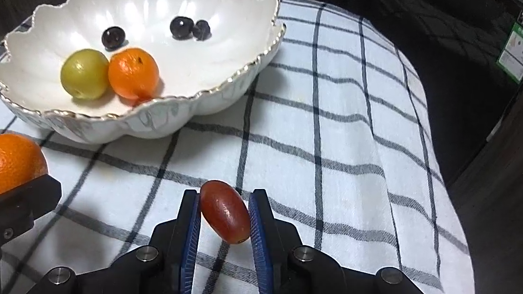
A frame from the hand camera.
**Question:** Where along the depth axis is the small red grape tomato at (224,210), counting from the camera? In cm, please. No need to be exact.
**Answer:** 11

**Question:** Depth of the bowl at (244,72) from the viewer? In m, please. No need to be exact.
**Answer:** 0.18

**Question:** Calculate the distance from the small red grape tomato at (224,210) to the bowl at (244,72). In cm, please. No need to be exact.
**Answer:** 10

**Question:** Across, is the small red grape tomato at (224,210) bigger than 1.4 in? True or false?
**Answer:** false

